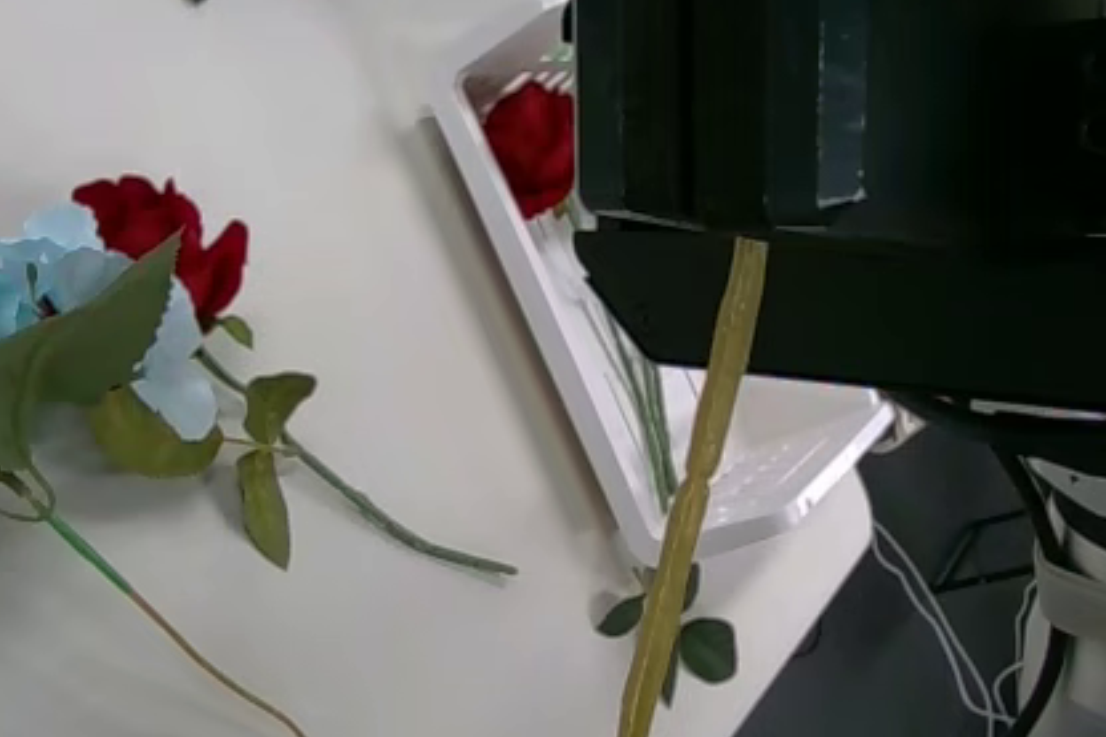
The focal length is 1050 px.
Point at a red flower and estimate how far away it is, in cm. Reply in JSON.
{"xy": [126, 216], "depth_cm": 42.3}
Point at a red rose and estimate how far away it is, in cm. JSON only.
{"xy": [530, 139], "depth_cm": 68.0}
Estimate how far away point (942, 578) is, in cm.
303.7
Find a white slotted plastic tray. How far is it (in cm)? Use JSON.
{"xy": [782, 450], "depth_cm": 80.9}
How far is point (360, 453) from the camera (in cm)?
55.6
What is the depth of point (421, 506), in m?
0.579
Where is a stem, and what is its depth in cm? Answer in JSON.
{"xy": [362, 504], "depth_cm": 54.4}
